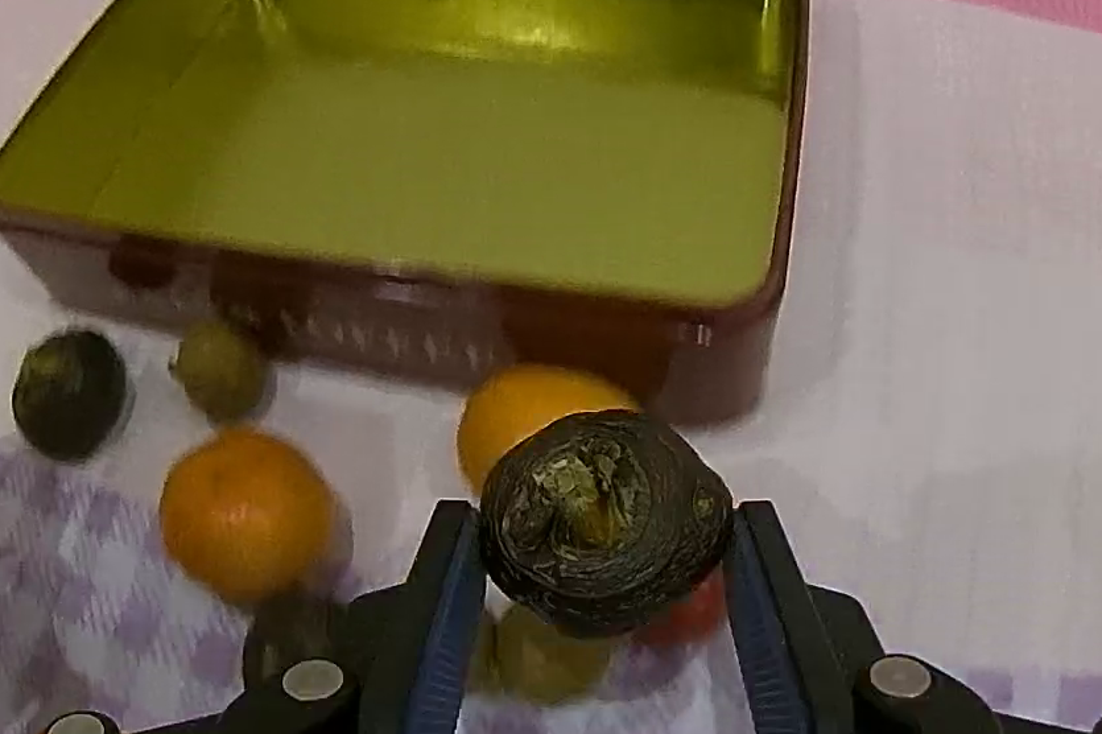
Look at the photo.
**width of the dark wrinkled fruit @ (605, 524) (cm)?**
Approximately 3 cm.

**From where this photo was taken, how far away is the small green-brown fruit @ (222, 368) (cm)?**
Approximately 19 cm.

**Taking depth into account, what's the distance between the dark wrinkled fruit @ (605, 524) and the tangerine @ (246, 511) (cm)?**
Approximately 9 cm.

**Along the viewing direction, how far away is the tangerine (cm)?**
Approximately 16 cm.

